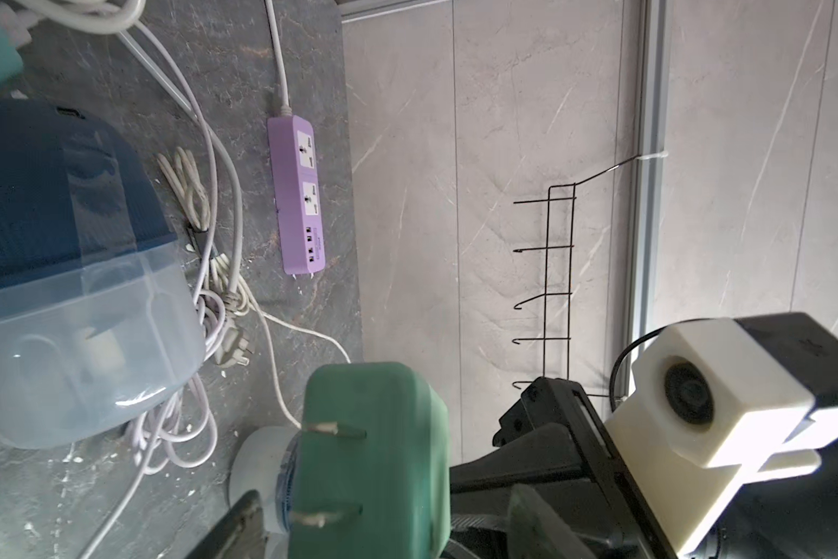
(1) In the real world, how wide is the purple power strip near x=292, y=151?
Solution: 2.0 in
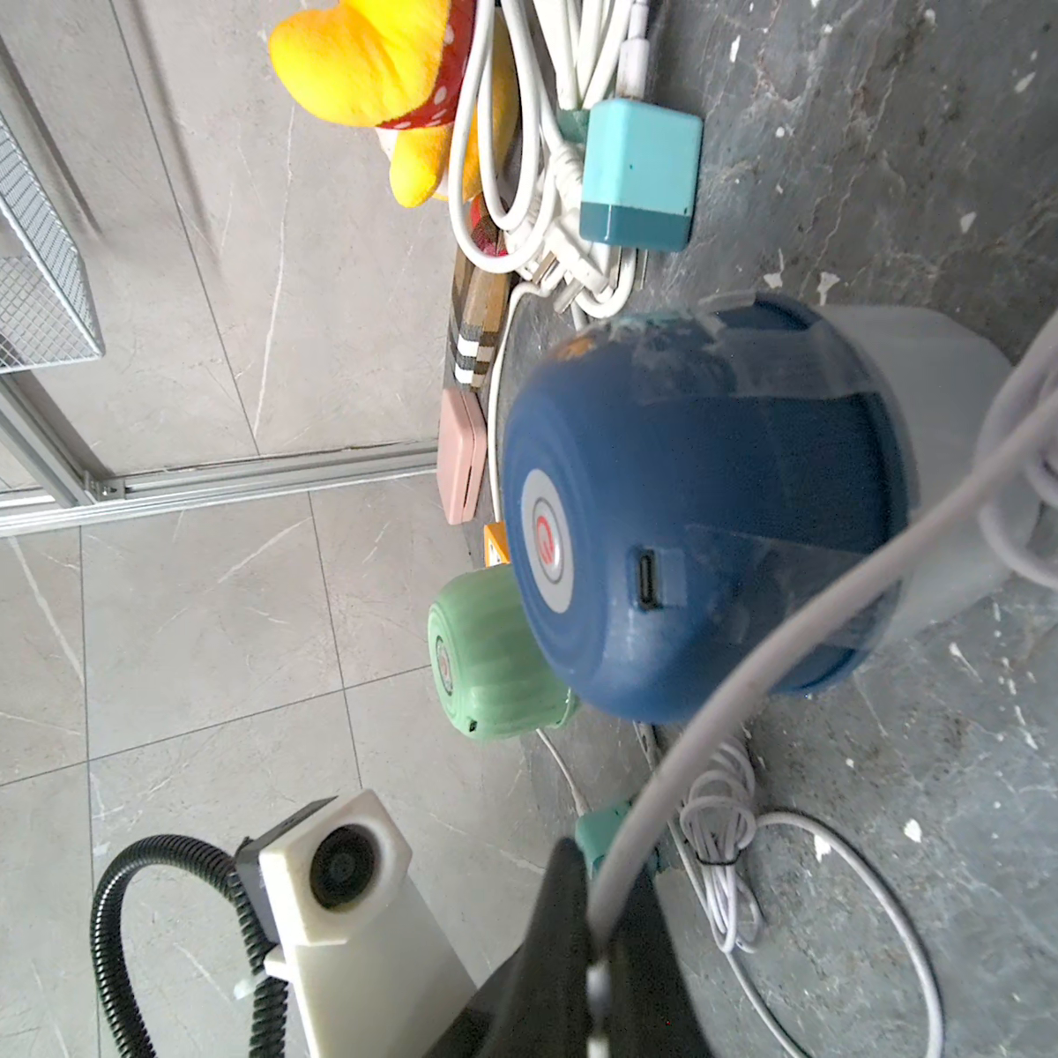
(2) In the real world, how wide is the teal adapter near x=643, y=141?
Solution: 1.7 in
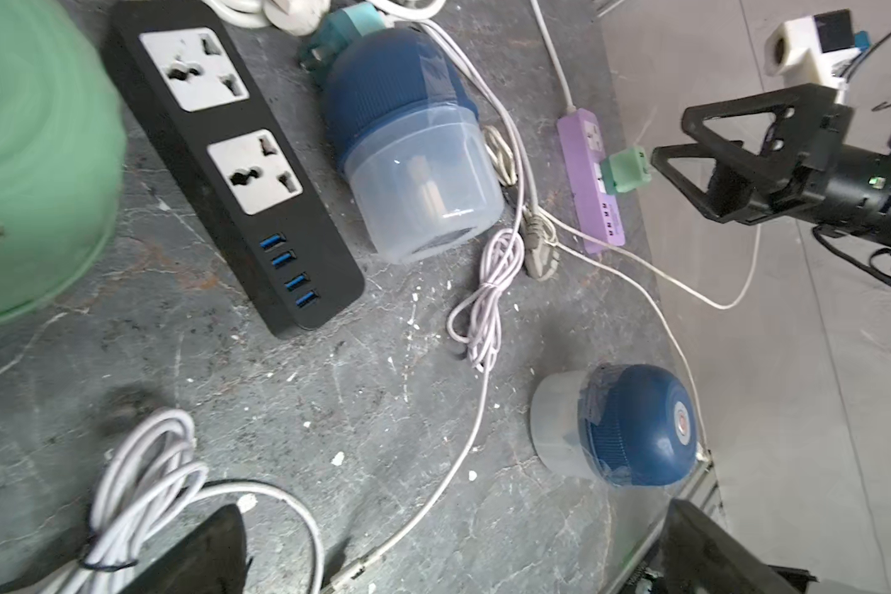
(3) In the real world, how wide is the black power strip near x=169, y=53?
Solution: 2.2 in
